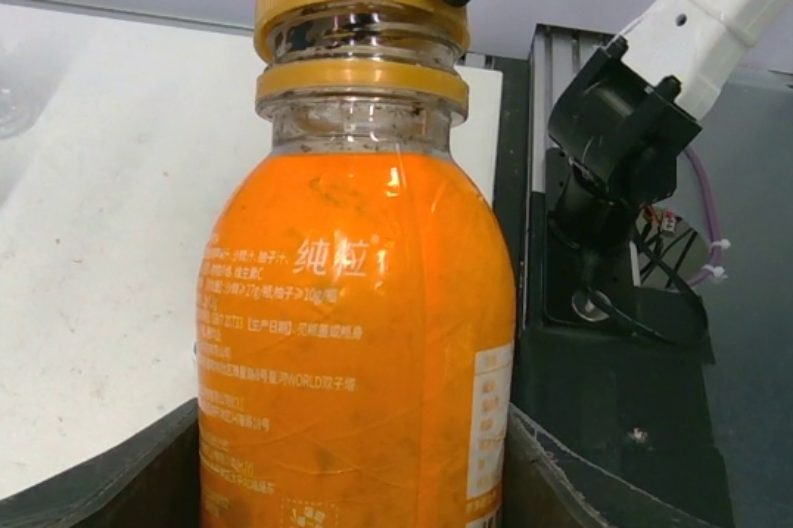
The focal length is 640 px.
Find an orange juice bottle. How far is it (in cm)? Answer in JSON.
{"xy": [354, 288], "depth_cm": 9.9}
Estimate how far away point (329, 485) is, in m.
0.104
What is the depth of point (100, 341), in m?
0.450
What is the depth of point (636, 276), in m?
0.509
